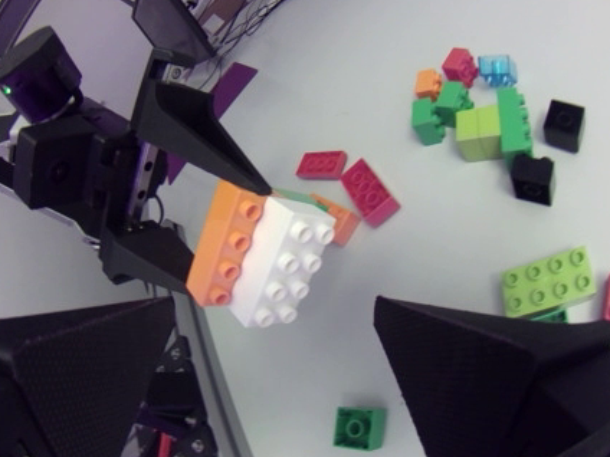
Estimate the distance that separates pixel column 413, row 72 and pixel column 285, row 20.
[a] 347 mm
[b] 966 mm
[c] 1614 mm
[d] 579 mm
[d]
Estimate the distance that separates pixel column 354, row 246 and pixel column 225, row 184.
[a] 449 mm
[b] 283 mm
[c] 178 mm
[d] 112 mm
[c]
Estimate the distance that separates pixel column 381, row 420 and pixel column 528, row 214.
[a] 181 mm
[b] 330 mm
[a]
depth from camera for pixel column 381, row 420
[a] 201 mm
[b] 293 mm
[a]
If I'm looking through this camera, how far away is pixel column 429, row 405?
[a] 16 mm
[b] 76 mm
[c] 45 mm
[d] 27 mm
[b]
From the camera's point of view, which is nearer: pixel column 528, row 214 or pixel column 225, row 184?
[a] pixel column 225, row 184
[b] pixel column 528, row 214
[a]
